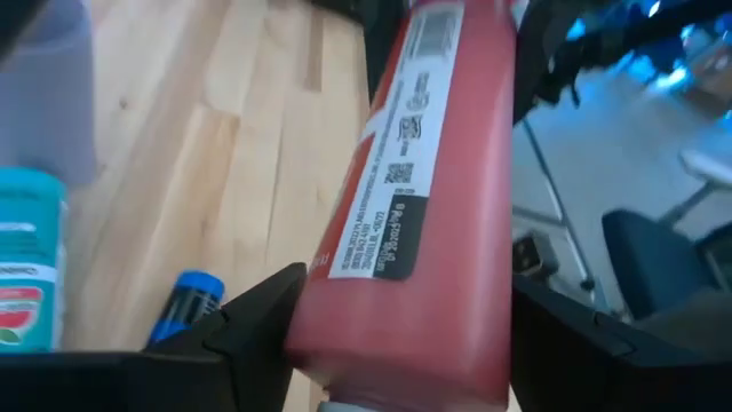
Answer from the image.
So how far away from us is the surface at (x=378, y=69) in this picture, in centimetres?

approximately 14.4 cm

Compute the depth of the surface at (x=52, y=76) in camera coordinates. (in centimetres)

approximately 19.5 cm

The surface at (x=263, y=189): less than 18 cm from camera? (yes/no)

no

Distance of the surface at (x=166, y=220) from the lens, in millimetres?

approximately 301 mm

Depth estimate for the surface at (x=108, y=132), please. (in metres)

approximately 0.321 m

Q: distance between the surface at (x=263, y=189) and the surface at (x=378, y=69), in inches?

approximately 9.5 in

